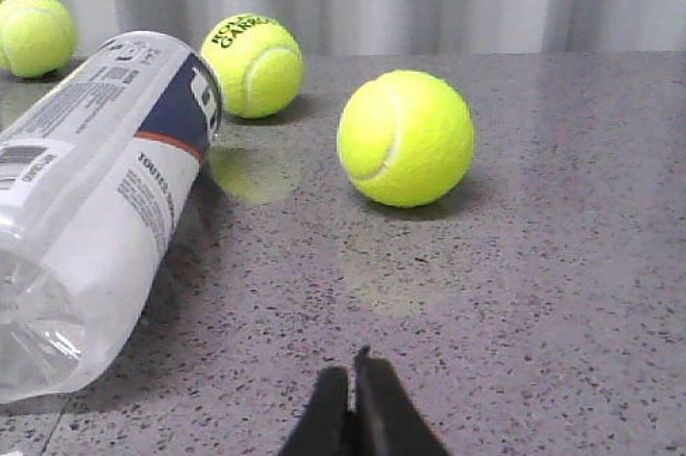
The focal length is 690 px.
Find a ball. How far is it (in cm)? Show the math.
Position in the image: (404, 138)
Endpoints: (337, 139), (475, 139)
Apparent span = 475 - 337 = 138 px
Real span ~ 6.5 cm
Depth = focal length * real span / apparent span = 690 * 6.5 / 138 = 32.5 cm
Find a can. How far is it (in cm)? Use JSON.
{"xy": [59, 207], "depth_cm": 20.9}
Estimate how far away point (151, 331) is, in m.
0.256
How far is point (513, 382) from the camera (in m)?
0.226
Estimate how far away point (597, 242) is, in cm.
31.0
